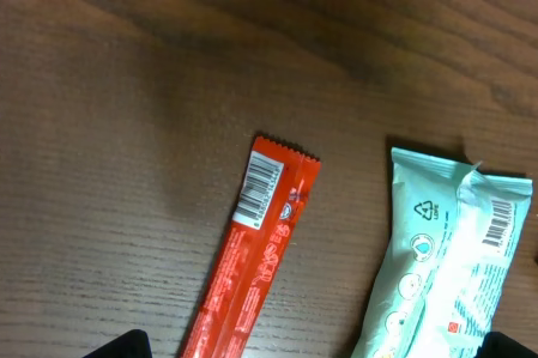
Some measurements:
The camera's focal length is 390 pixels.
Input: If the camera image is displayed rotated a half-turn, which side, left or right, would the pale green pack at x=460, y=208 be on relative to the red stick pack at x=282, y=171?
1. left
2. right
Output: 1
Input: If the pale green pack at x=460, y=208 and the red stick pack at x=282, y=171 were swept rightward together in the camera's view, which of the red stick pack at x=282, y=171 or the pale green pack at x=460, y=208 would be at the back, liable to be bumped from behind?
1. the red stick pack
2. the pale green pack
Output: 1
